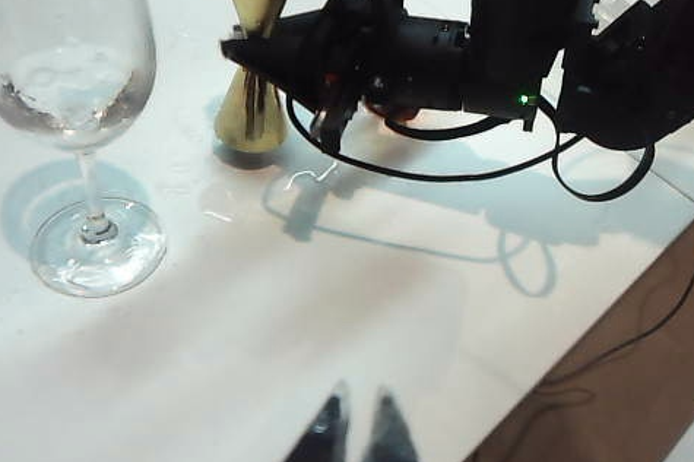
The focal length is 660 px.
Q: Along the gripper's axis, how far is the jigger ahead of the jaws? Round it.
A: 13 inches
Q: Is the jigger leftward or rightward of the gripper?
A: left
